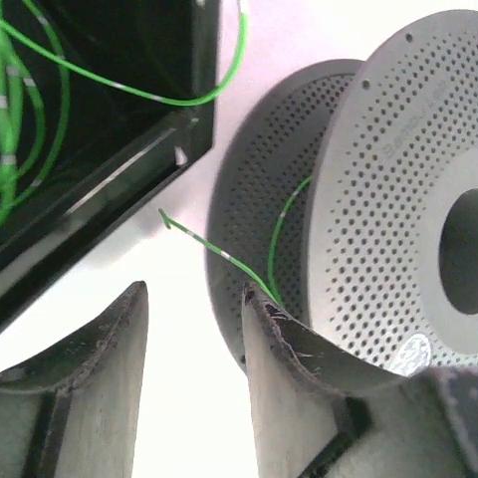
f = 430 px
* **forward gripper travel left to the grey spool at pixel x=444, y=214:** 0.034 m
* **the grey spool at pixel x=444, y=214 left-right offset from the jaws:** right: 0.099 m
